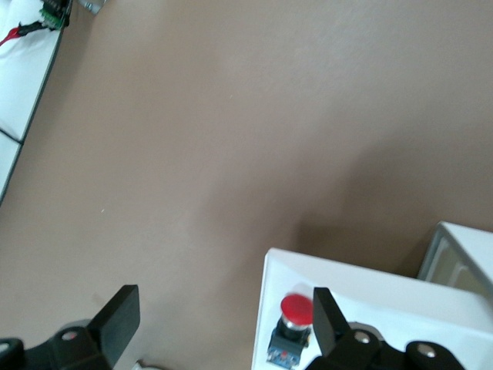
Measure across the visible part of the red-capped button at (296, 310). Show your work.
Physical span ~ 3.1 cm
Edge pixels: (296, 294), (296, 324)
Span in the image = 324 - 294 = 30 px
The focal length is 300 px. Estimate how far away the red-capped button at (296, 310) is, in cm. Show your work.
Distance = focal length * physical span / span in the image = 300 * 3.1 / 30 = 31.0 cm
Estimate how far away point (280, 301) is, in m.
0.329
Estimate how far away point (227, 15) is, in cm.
39.1
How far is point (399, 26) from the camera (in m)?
0.346
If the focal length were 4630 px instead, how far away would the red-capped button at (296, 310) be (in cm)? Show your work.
Distance = focal length * physical span / span in the image = 4630 * 3.1 / 30 = 478.4 cm
